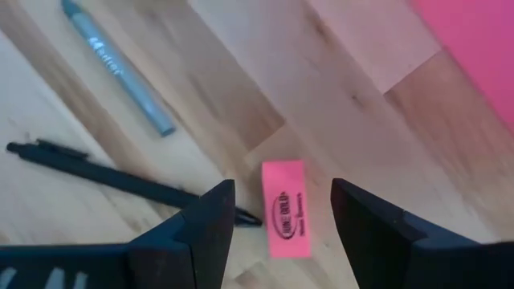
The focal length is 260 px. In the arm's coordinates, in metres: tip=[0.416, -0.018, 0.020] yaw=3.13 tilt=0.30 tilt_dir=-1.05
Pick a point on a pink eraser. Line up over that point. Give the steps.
Pink eraser: at (284, 209)
Where the gripper would land: (290, 177)
Gap right in the picture ≈ -0.002 m
Gap up in the picture ≈ -0.017 m
Picture right, in the arm's axes = (cos(yaw), sin(yaw)) = (cos(3.13), sin(3.13)) = (-1.000, 0.012)
Picture up, in the arm's axes = (-sin(yaw), cos(yaw)) = (-0.012, -1.000)
Move = gap right × picture right + gap up × picture up = -0.002 × (-1.000, 0.012) + (-0.017) × (-0.012, -1.000) = (0.002, 0.017) m
Target = tip + move = (0.416, -0.018) + (0.002, 0.017) = (0.418, -0.001) m
Length of the move = √(0.002² + 0.017²) = 0.017 m
Lined up before the move (within 0.02 m)? 0.017 < 0.02, so yes
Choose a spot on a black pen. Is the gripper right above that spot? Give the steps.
Black pen: at (120, 181)
Where the gripper would land: (290, 177)
Gap right in the picture ≈ -0.089 m
Gap up in the picture ≈ -0.004 m
Picture right, in the arm's axes = (cos(yaw), sin(yaw)) = (cos(3.13), sin(3.13)) = (-1.000, 0.012)
Picture up, in the arm's axes = (-sin(yaw), cos(yaw)) = (-0.012, -1.000)
Move = gap right × picture right + gap up × picture up = -0.089 × (-1.000, 0.012) + (-0.004) × (-0.012, -1.000) = (0.089, 0.003) m
Target = tip + move = (0.416, -0.018) + (0.089, 0.003) = (0.505, -0.015) m
Length of the move = √(0.089² + 0.003²) = 0.089 m
Lined up (within 0.02 m)? 0.089 ≥ 0.02, so no
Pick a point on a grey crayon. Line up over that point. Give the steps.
Grey crayon: at (116, 68)
Where the gripper would land: (290, 177)
Gap right in the picture ≈ -0.088 m
Gap up in the picture ≈ 0.054 m
Picture right, in the arm's axes = (cos(yaw), sin(yaw)) = (cos(3.13), sin(3.13)) = (-1.000, 0.012)
Picture up, in the arm's axes = (-sin(yaw), cos(yaw)) = (-0.012, -1.000)
Move = gap right × picture right + gap up × picture up = -0.088 × (-1.000, 0.012) + 0.054 × (-0.012, -1.000) = (0.087, -0.055) m
Target = tip + move = (0.416, -0.018) + (0.087, -0.055) = (0.503, -0.073) m
Length of the move = √(0.087² + (-0.055)²) = 0.103 m
Lined up before the move (within 0.02 m)? 0.103 ≥ 0.02, so no
